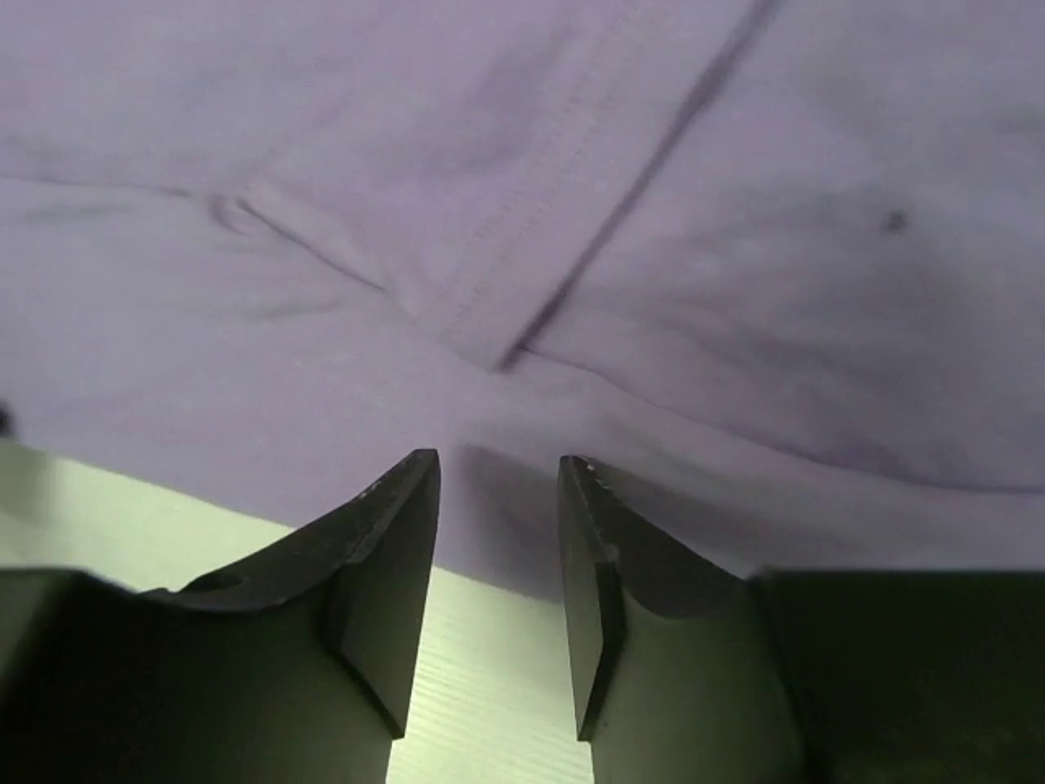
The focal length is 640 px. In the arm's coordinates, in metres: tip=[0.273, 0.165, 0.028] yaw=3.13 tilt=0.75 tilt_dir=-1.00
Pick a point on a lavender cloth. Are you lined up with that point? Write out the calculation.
Lavender cloth: pixel (653, 196)
Going straight down, the gripper lands at: (524, 453)
Offset right in the image ≈ 0.030 m
Offset up in the image ≈ 0.062 m
Image right, in the arm's axes = (cos(yaw), sin(yaw)) = (cos(3.13), sin(3.13)) = (-1.000, 0.012)
Image up, in the arm's axes = (-sin(yaw), cos(yaw)) = (-0.012, -1.000)
Move = offset right × image right + offset up × image up = 0.030 × (-1.000, 0.012) + 0.062 × (-0.012, -1.000) = (-0.031, -0.062) m
New position = tip + move = (0.273, 0.165) + (-0.031, -0.062) = (0.242, 0.103) m
Distance to move = √((-0.031)² + (-0.062)²) = 0.069 m
Lined up (within 0.02 m)? 0.069 ≥ 0.02, so no
